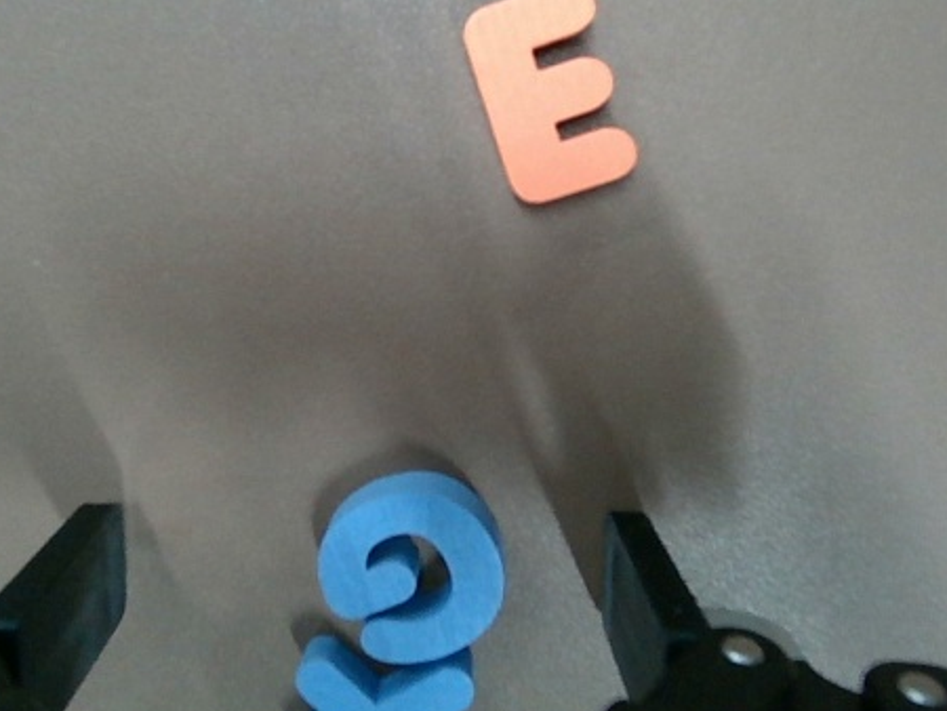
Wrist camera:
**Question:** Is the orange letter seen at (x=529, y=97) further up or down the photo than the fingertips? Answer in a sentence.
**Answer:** The orange letter seen at (x=529, y=97) is further up in the photo.

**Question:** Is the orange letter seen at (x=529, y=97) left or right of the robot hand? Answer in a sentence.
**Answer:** Relative to my fingers, the orange letter seen at (x=529, y=97) is on my right.

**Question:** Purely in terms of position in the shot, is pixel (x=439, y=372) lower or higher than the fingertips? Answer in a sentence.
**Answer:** Pixel (x=439, y=372) is higher in the shot.

